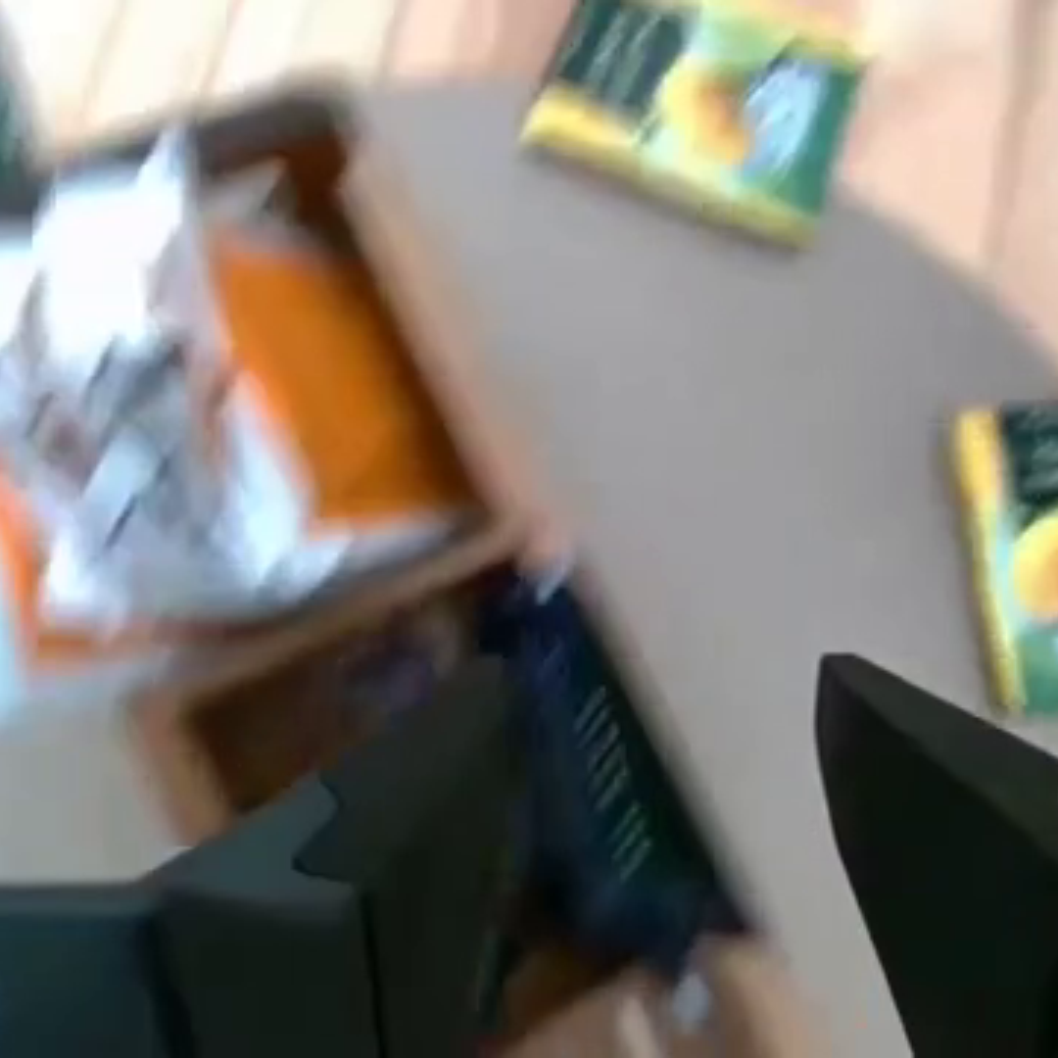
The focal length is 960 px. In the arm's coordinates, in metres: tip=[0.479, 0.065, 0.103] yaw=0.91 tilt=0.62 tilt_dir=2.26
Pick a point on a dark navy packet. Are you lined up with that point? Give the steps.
Dark navy packet: at (598, 771)
Spot straight below the gripper: (622, 719)
Gap right in the picture ≈ -0.003 m
Gap up in the picture ≈ -0.007 m
Picture right, in the arm's axes = (cos(yaw), sin(yaw)) = (cos(0.91), sin(0.91)) = (0.614, 0.790)
Picture up, in the arm's axes = (-sin(yaw), cos(yaw)) = (-0.790, 0.614)
Move = gap right × picture right + gap up × picture up = -0.003 × (0.614, 0.790) + (-0.007) × (-0.790, 0.614) = (0.004, -0.007) m
New position = tip + move = (0.479, 0.065) + (0.004, -0.007) = (0.483, 0.058) m
Distance to move = √(0.004² + (-0.007)²) = 0.008 m
Lined up (within 0.02 m)? 0.008 < 0.02, so yes
